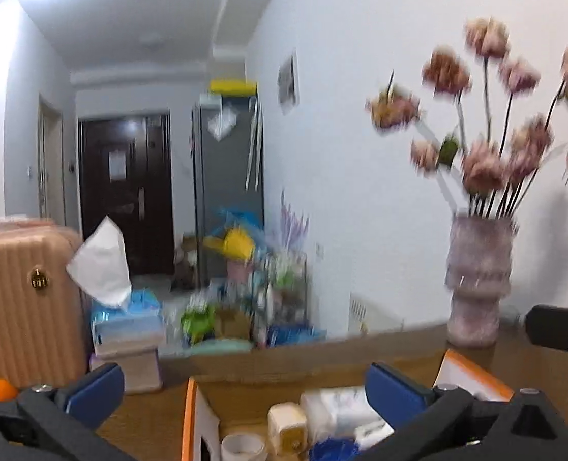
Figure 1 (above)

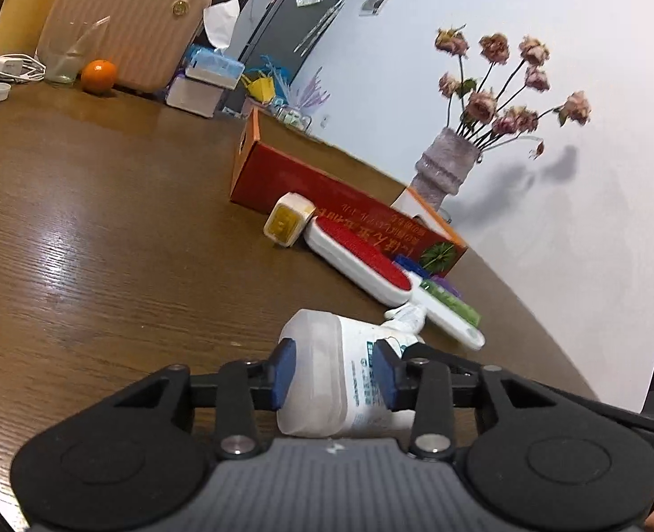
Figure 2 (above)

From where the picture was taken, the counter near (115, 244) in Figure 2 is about 0.7 ft away.
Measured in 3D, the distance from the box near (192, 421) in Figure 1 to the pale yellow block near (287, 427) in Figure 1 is 0.3 ft.
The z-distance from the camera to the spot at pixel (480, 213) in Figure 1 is 2.0 ft.
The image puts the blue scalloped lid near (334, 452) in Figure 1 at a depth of 1.1 ft.
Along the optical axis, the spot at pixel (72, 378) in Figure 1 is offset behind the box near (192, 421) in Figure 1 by 0.4 ft.
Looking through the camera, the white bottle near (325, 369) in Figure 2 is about 0.5 ft away.
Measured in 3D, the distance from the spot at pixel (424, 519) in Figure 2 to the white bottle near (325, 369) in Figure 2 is 0.3 ft.
